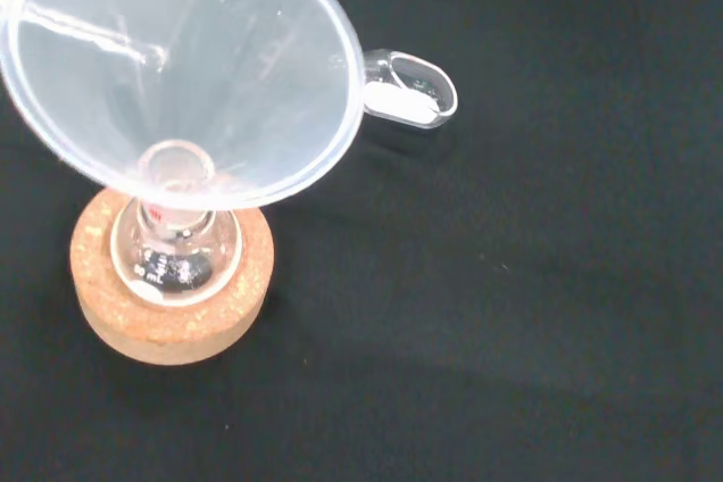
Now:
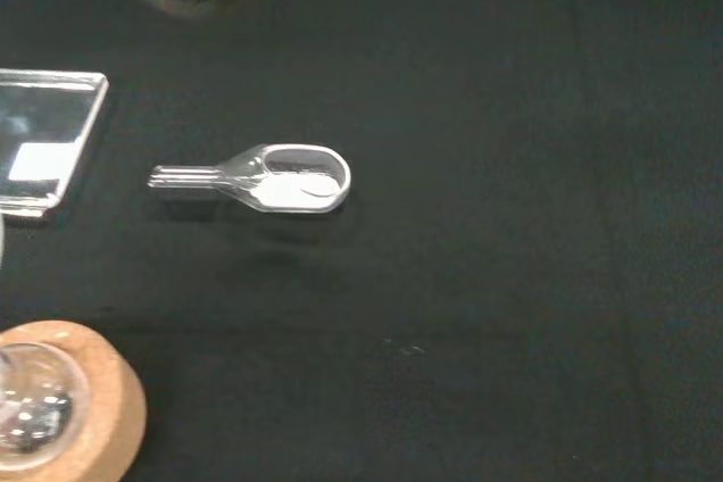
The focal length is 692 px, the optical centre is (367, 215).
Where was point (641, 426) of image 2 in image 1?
[676, 364]
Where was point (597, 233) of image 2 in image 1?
[649, 202]
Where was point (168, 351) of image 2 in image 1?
[285, 225]
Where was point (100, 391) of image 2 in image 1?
[253, 246]
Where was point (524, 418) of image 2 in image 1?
[590, 342]
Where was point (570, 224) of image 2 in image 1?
[628, 190]
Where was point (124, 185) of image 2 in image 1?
hidden
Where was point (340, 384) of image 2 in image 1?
[440, 286]
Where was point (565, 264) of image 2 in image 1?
[624, 222]
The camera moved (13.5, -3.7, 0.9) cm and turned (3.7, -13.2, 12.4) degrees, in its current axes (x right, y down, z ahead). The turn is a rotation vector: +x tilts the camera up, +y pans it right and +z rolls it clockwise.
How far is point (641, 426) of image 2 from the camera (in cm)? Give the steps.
In image 1: (676, 364)
Lens distortion: small
With the camera's turn undone = (676, 364) rotated by (-3.7, 13.2, -12.4) degrees = (935, 337)
Disparity in x = 935 − 641 = 294 px
Pixels from centre = 935 − 367 = 568 px
Depth = (focal length × move right − pixels from centre × move ahead) / disparity = (692 × 13.5 − 568 × 0.9) / 294 = (9342 − 511.2) / 294 = 8830.8 / 294 = 30.0 cm
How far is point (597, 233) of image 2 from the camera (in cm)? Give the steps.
In image 1: (649, 202)
Lens distortion: small
With the camera's turn undone = (649, 202) rotated by (-3.7, 13.2, -12.4) degrees = (850, 161)
Disparity in x = 850 − 597 = 253 px
Pixels from centre = 850 − 367 = 483 px
Depth = (focal length × move right − pixels from centre × move ahead) / disparity = (692 × 13.5 − 483 × 0.9) / 253 = (9342 − 434.7) / 253 = 8907.3 / 253 = 35.2 cm
